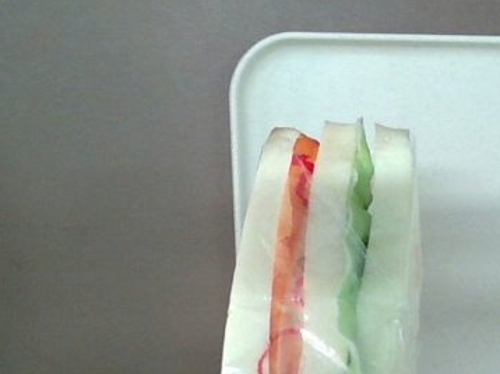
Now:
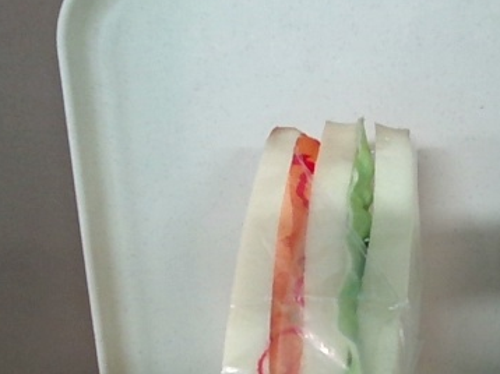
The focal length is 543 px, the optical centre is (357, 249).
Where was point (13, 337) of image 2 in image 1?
[165, 299]
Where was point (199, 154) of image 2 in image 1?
hidden
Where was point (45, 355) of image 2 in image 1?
[189, 312]
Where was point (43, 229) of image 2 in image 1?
[197, 221]
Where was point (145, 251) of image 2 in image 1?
hidden
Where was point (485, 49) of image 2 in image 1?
out of view
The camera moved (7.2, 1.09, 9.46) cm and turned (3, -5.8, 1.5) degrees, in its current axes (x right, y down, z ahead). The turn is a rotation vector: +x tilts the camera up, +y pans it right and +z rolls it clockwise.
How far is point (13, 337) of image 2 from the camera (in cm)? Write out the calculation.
In image 1: (165, 299)
Lens distortion: small
With the camera's turn undone = (165, 299) rotated by (-3, 5.8, -1.5) degrees = (226, 330)
Shift in x = 226 - 13 = 213 px
Pixels from centre = 226 - 357 = -131 px
Depth = (focal length × move right - pixels from centre × move ahead) / shift = (543 × 7.2 - (-131) × 9.46) / 213 = (3909.6 - (-1239.26)) / 213 = 5148.86 / 213 = 24.2 cm
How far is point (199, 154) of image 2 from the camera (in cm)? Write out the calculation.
In image 1: hidden, so can't triangulate
Depth ≈ 21.2 cm
